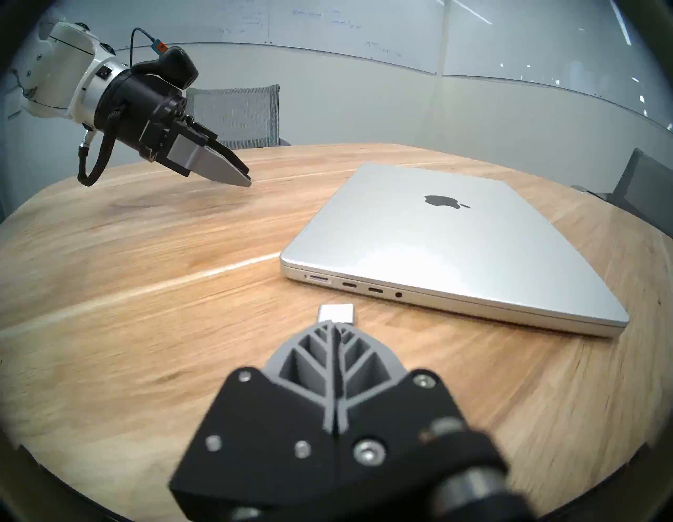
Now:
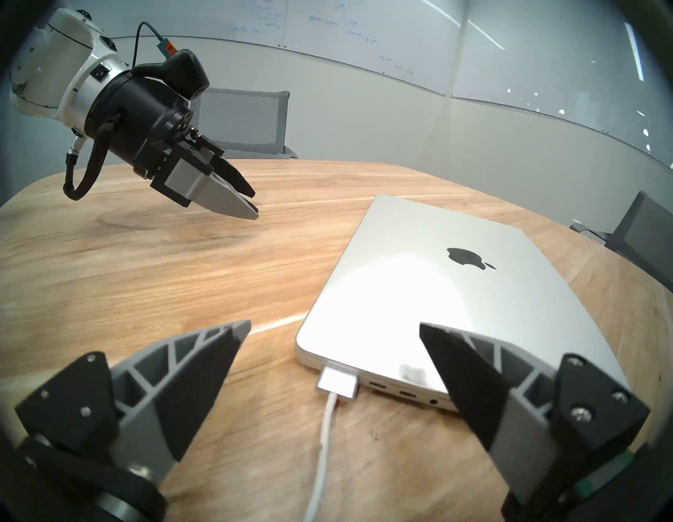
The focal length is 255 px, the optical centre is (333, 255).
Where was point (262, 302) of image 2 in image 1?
[256, 244]
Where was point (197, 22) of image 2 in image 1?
[183, 28]
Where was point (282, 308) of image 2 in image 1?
[273, 247]
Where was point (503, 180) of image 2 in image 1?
[502, 154]
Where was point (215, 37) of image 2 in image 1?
[202, 40]
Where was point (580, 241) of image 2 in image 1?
[570, 193]
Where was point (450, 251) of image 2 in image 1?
[427, 197]
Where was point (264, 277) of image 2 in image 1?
[258, 228]
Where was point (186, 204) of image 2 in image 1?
[187, 174]
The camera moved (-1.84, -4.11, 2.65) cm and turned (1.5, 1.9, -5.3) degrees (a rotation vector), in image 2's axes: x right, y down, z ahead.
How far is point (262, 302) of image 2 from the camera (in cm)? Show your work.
In image 1: (256, 244)
Lens distortion: small
With the camera's turn undone = (256, 244) rotated by (-1.5, -1.9, 5.3) degrees = (248, 243)
Shift in y = 243 - 302 = -59 px
Pixels from centre = 243 - 255 = -12 px
Depth = (focal length · move down - pixels from centre · move ahead) / shift = (255 · (-4.11) - (-12) · 2.65) / (-59) = (-1048.05 - (-31.8)) / (-59) = -1016.25 / (-59) = 17.2 cm
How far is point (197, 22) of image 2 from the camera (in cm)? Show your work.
In image 1: (183, 28)
Lens distortion: too large to triangulate
Depth by eye ≈ 118.5 cm
